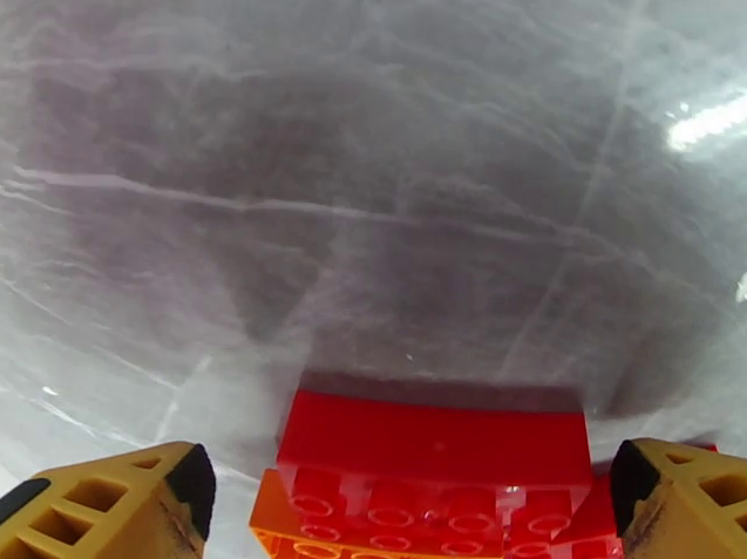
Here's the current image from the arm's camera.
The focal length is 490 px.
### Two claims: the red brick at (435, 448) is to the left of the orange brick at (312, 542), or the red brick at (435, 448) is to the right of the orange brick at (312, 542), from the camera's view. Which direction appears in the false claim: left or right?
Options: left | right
left

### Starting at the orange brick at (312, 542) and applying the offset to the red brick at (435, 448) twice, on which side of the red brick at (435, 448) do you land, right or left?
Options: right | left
right

